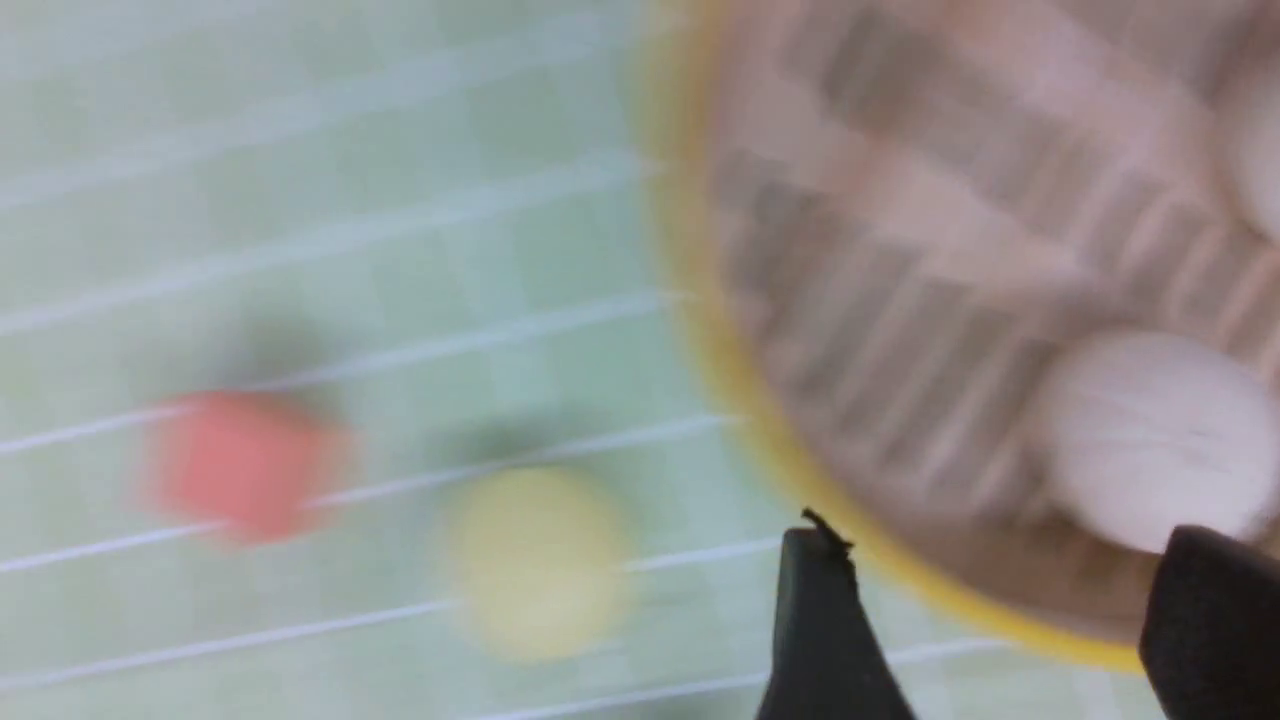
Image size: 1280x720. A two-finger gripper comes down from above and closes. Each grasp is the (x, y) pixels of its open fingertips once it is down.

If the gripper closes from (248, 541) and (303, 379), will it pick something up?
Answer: Yes

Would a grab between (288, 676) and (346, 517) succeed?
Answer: No

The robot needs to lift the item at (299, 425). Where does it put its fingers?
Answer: [[219, 560], [328, 364]]

